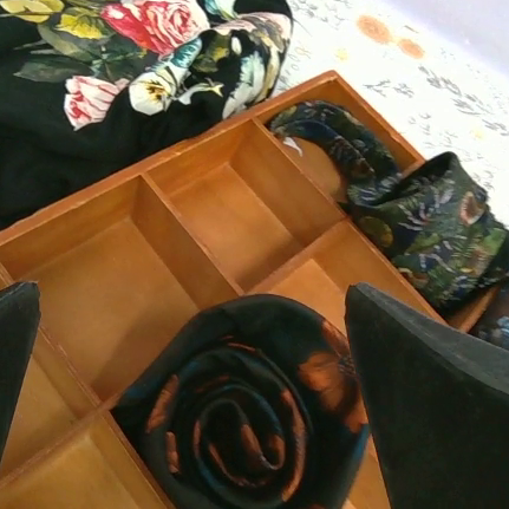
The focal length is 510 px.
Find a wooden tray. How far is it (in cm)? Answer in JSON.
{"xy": [217, 224], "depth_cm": 31.2}
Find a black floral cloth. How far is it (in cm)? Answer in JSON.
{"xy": [422, 214], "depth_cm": 25.5}
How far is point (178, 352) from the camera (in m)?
0.196
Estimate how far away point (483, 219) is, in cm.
27.6
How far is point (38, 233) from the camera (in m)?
0.232
